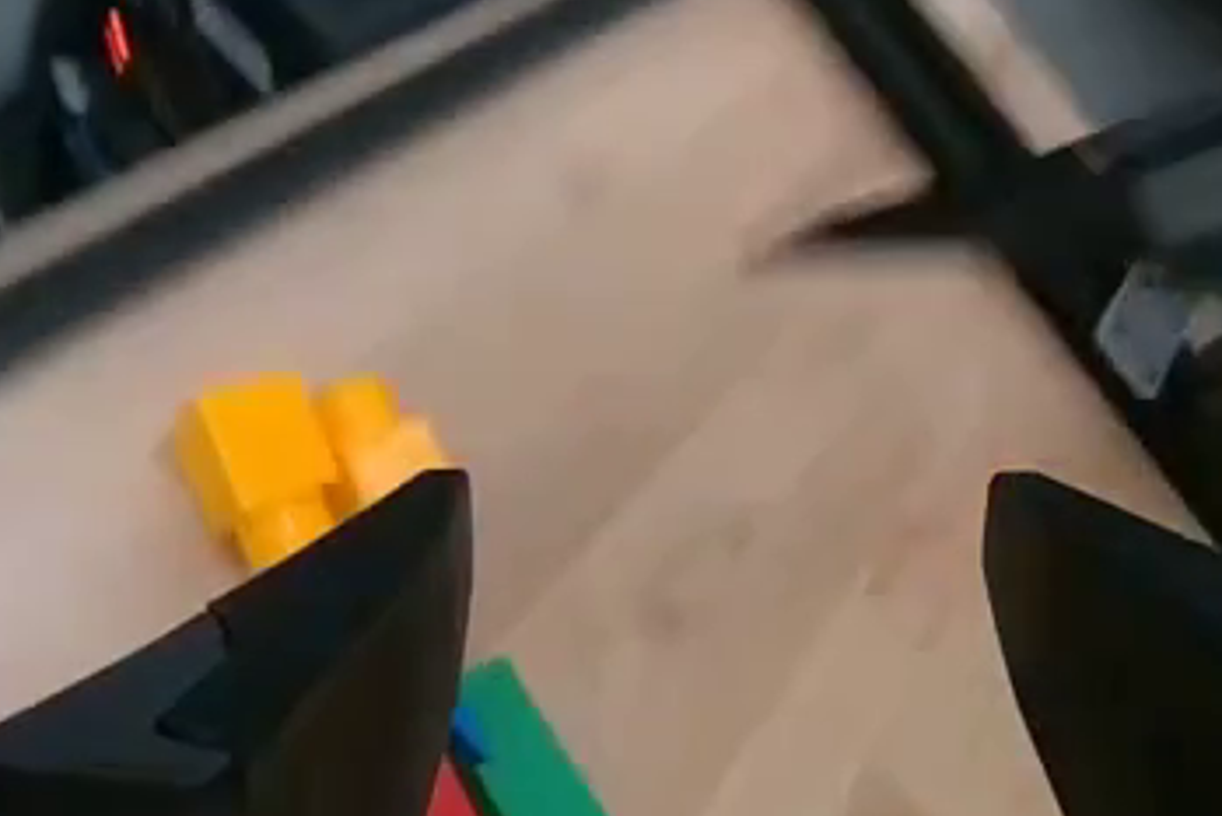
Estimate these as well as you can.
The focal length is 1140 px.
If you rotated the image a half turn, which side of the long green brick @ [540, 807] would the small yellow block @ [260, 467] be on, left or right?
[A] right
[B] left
A

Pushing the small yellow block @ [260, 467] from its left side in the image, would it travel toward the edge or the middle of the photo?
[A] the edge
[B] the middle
B

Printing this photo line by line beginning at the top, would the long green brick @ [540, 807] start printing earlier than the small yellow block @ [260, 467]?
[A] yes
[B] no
B

